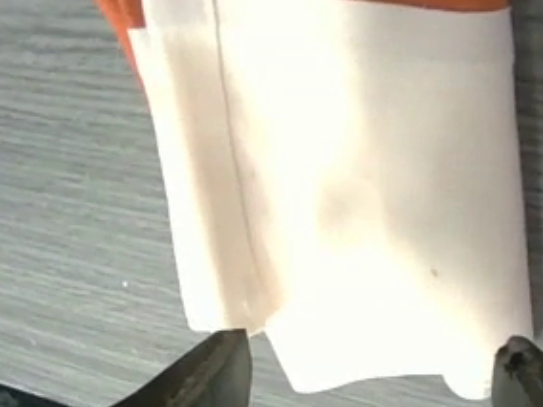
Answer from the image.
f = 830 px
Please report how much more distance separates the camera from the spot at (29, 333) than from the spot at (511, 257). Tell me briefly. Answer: That's about 10.9 centimeters.
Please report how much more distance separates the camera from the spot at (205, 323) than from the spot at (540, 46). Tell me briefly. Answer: That's about 4.3 centimeters.
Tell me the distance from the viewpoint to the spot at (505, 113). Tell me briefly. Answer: About 14.1 centimeters.
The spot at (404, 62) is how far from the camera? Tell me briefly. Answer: It's about 14.0 centimeters away.
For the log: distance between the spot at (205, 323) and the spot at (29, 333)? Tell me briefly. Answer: Approximately 9.8 centimeters.
